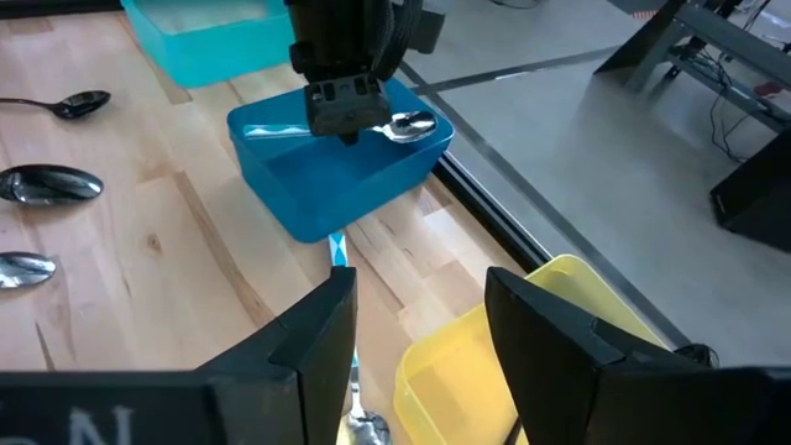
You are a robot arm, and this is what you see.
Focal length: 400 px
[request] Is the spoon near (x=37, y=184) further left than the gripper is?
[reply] yes
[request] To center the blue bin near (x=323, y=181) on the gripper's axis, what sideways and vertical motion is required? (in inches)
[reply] left by 3.2 inches; down by 2.0 inches
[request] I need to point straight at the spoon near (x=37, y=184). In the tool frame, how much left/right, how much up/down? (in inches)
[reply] left by 11.7 inches; down by 1.2 inches
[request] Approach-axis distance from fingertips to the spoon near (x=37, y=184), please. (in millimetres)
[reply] around 213 millimetres
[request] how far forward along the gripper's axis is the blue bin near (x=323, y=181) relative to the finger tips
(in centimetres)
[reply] around 29.4 centimetres
